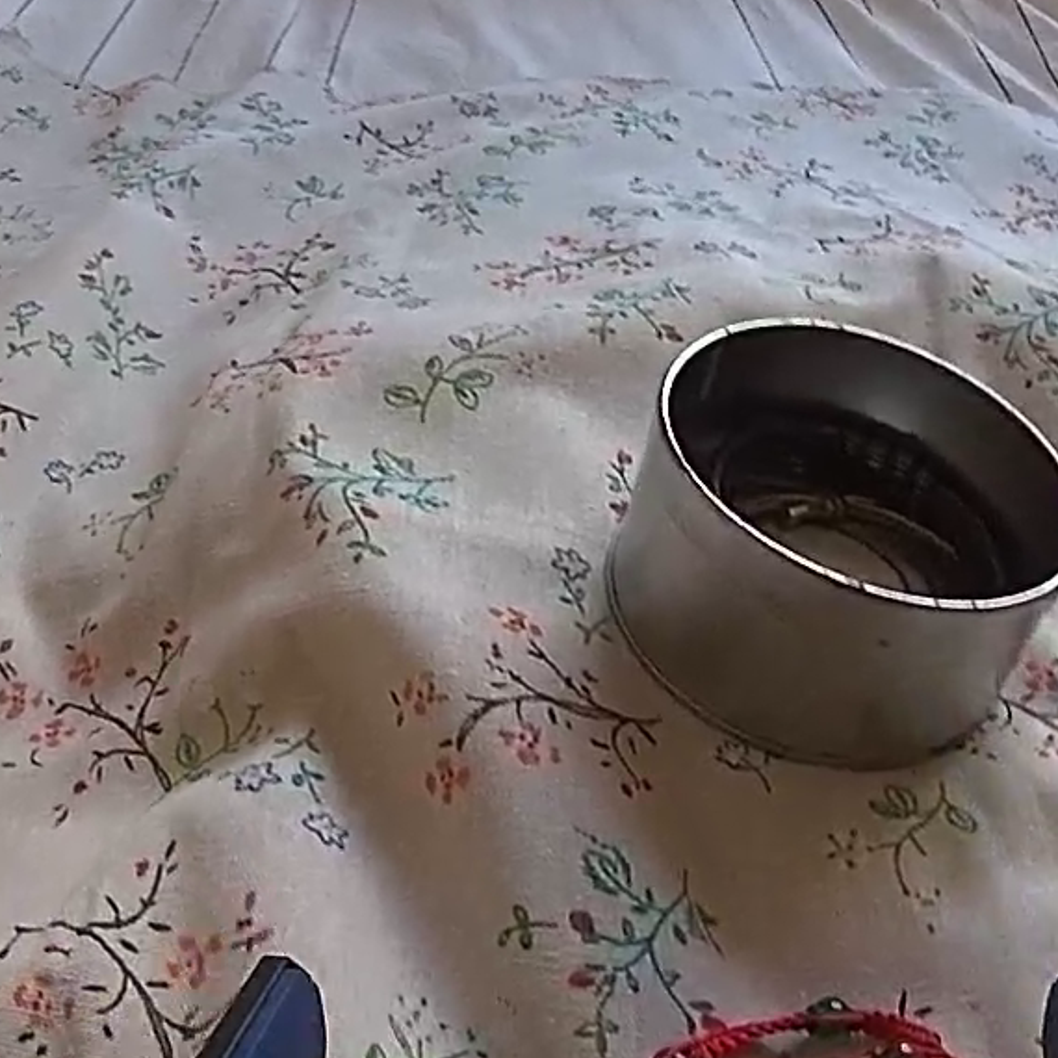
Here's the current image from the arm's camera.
The round metal tin — how wide is it in reality?
Around 3.4 inches, I'd say.
I'd like the distance from the camera to the round metal tin.
Looks like 8.4 inches.
